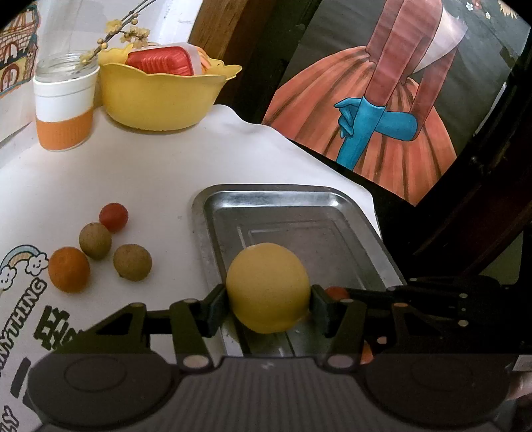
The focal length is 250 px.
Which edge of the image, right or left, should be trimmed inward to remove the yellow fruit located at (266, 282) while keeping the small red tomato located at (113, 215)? right
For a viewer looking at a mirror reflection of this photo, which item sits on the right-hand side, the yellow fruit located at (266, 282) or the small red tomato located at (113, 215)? the small red tomato
